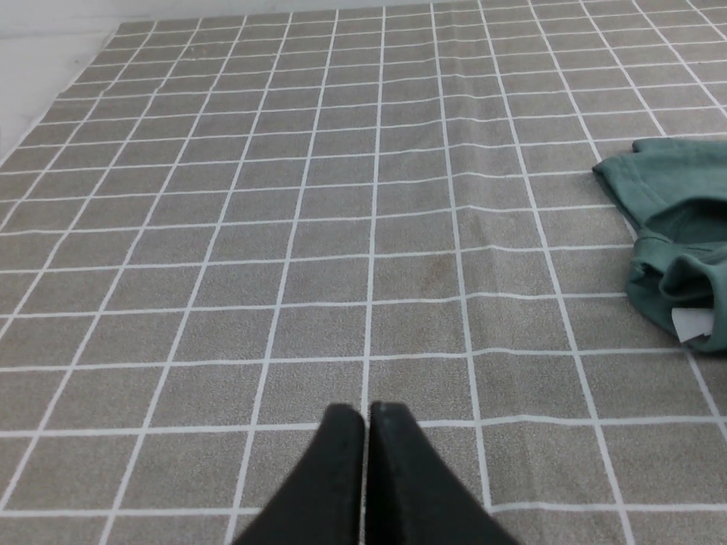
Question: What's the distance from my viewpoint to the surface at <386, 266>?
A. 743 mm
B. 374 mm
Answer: B. 374 mm

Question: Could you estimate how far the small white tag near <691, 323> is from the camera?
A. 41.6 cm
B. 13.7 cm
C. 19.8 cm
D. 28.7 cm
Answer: D. 28.7 cm

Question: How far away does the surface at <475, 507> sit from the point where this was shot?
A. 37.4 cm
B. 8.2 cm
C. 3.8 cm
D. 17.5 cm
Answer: B. 8.2 cm

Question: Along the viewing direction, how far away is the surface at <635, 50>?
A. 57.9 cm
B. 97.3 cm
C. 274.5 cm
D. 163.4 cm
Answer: A. 57.9 cm

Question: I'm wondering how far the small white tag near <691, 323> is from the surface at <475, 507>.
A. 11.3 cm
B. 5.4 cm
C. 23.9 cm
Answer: C. 23.9 cm

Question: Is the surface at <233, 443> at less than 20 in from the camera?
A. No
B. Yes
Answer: B. Yes

